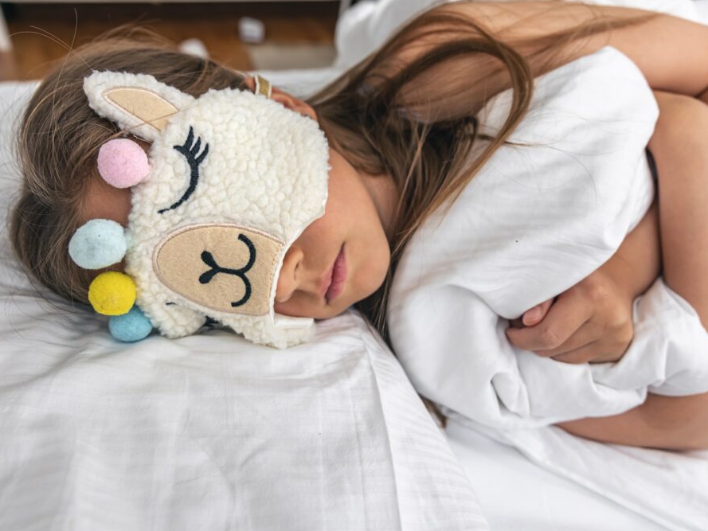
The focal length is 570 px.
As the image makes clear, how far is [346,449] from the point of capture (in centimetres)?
48

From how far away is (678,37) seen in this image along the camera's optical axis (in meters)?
0.79

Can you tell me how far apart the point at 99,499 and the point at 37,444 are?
7 centimetres

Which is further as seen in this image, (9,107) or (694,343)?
(9,107)

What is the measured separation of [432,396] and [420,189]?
263mm

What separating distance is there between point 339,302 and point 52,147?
1.08ft

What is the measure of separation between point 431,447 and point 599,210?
31 cm

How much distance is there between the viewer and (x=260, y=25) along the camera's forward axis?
7.79ft

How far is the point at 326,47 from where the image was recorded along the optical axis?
7.63 ft

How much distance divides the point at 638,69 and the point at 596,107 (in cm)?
13

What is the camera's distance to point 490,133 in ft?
2.27

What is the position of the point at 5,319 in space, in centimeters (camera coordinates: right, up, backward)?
(-34, -5, -56)

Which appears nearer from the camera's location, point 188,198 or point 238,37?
point 188,198

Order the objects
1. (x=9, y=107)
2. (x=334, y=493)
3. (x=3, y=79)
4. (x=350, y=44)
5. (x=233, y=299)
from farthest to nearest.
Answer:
(x=3, y=79) → (x=350, y=44) → (x=9, y=107) → (x=233, y=299) → (x=334, y=493)

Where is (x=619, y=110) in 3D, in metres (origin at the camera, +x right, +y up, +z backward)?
(0.31, 0.18, -0.68)

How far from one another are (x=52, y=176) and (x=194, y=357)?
223 millimetres

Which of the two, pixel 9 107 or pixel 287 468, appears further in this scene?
pixel 9 107

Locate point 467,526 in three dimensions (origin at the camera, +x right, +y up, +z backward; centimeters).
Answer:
(9, -21, -47)

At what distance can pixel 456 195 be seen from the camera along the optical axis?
2.15 feet

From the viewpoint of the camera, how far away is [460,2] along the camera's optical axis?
80cm

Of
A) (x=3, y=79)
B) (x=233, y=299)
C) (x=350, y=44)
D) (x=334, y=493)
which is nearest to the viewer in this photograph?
(x=334, y=493)

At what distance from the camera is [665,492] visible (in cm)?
63

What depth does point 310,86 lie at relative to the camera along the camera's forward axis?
3.46 feet
